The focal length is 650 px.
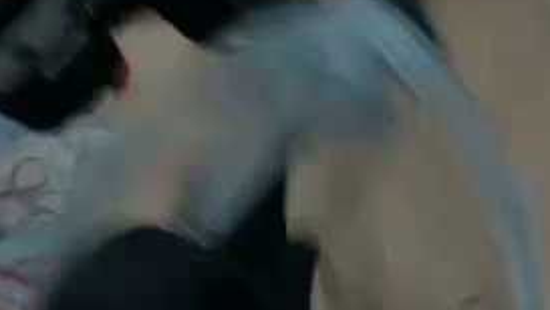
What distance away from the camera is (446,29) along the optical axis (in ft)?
1.888

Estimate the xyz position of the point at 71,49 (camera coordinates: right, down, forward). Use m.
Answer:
(-0.058, -0.030, 0.185)

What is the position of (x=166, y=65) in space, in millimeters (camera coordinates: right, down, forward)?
(-86, -70, 517)

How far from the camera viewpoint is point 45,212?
16.60 inches

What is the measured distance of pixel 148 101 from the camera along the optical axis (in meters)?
0.495

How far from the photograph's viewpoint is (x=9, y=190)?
1.389 feet

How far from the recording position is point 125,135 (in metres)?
0.474

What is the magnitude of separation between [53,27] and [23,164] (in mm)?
284

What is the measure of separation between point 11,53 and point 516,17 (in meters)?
0.500

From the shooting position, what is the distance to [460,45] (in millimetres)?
567

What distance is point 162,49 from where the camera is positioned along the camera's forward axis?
0.525 metres

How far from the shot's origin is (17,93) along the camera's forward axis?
184 mm

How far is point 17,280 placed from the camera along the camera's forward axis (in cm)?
39.1

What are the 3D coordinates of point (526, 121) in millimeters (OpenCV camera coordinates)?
(184, -22, 530)
